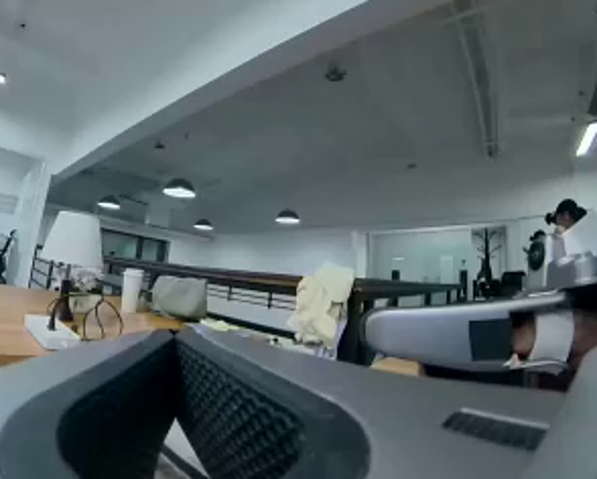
[request] Which one's further back, the surface at (388, 51) or the lamp at (74, 246)?
[reply] Depth comparison of the surface at (388, 51) and the lamp at (74, 246): the farther is the surface at (388, 51).
[request] Of the two, the surface at (183, 3) and the surface at (264, 118), which one is farther back?
[reply] Between the surface at (183, 3) and the surface at (264, 118), the object deeper in the scene is the surface at (264, 118).
[request] How far is the surface at (405, 145) away from the lamp at (74, 246)? Round it.
[reply] The distance of the surface at (405, 145) from the lamp at (74, 246) is about 4.7 metres.
[request] How far off is the surface at (311, 110) from whoever took this picture? Round it.
[reply] In camera coordinates, the surface at (311, 110) has a depth of 3.7 metres.
[request] Length of the straight line joining the surface at (388, 51) and the surface at (264, 118)? Round it.
[reply] The distance from the surface at (388, 51) to the surface at (264, 118) is 1.8 metres.
[request] Which is nearer to the camera, would you say: the surface at (405, 145) or the surface at (155, 183)?
[reply] Of the surface at (405, 145) and the surface at (155, 183), the one in front from the camera's view is the surface at (405, 145).
